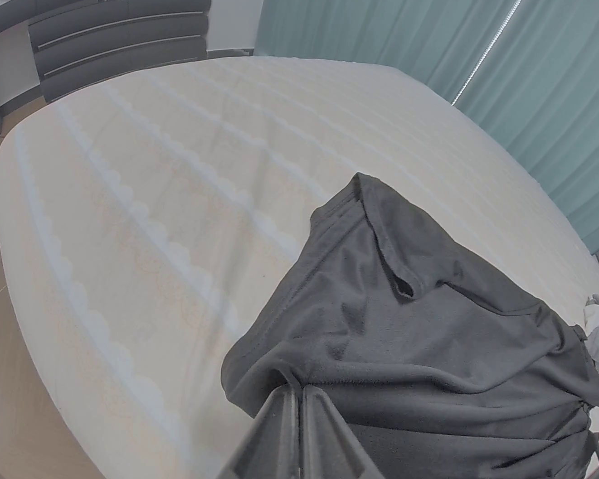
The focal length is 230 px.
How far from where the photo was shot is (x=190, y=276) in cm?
15.8

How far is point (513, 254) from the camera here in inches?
12.17

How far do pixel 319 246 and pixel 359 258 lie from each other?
0.119 feet

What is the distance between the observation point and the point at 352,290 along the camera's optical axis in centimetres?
17.8

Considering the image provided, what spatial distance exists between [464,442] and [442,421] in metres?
0.041

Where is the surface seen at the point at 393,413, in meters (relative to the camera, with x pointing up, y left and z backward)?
(-0.128, -0.071, -0.138)

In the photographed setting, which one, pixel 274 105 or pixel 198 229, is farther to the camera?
pixel 274 105

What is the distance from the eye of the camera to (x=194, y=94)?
31.9 centimetres

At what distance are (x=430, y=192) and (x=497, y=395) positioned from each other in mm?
275

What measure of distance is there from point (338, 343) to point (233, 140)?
0.797 ft

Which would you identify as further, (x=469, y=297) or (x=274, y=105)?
(x=274, y=105)

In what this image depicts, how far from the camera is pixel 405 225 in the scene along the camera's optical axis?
0.765 feet

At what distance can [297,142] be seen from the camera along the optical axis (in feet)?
0.969

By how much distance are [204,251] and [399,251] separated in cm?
17.6

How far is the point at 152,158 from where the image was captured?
215 millimetres

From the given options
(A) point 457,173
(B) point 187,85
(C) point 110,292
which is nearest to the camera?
(C) point 110,292

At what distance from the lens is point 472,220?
1.041 feet

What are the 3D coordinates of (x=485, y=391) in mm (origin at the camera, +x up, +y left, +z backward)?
(-145, -188, -164)

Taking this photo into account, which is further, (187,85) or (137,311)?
(187,85)

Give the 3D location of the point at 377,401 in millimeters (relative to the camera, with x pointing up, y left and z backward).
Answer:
(-116, -58, -141)

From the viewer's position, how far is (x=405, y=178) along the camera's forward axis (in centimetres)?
31.9

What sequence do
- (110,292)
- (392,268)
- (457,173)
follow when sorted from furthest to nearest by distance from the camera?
(457,173), (392,268), (110,292)

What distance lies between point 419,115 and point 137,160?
2.119 ft
